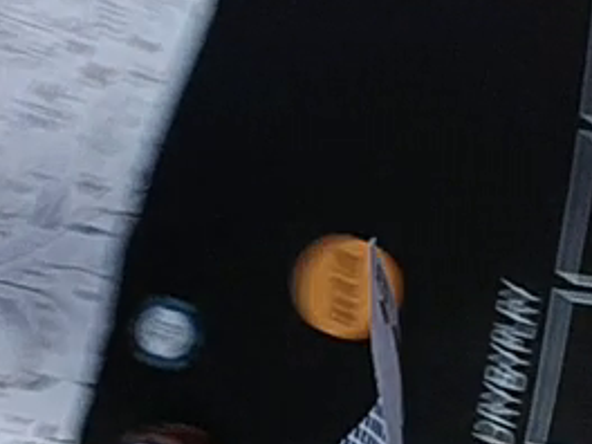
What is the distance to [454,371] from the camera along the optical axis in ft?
1.10

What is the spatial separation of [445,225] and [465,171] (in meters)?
0.03

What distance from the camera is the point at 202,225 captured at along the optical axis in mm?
418

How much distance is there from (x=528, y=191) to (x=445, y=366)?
0.09 m

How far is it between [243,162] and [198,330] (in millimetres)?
94

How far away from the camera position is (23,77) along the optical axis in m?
0.53

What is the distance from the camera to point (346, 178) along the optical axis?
1.277 feet

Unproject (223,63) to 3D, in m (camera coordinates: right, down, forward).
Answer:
(-0.044, -0.093, 0.446)

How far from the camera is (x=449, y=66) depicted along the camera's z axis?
1.256 ft

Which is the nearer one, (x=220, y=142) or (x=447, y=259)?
(x=447, y=259)

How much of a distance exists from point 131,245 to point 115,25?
0.16m

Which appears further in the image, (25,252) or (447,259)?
(25,252)

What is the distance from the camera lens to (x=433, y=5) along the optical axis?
1.303 feet

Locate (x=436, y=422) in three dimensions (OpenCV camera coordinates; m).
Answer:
(0.062, 0.091, 0.333)

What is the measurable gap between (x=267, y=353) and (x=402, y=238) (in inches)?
3.48

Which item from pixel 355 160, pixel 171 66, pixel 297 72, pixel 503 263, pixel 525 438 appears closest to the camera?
pixel 525 438

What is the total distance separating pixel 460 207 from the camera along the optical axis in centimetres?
35.8

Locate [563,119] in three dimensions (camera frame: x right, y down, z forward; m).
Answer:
(0.128, -0.049, 0.348)

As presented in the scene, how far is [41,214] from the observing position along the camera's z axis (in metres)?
0.48

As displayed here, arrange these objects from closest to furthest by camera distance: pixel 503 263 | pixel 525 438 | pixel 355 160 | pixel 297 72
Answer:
pixel 525 438, pixel 503 263, pixel 355 160, pixel 297 72

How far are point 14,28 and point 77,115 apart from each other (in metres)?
0.12

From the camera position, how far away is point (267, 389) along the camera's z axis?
0.37 meters

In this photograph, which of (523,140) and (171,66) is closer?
(523,140)
